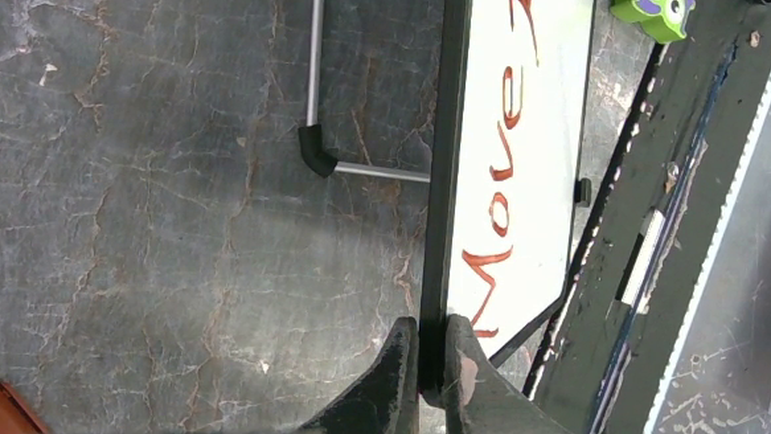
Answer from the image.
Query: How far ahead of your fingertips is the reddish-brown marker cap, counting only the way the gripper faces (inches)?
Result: Around 0.5 inches
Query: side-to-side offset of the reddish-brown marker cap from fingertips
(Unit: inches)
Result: 6.5 inches to the left
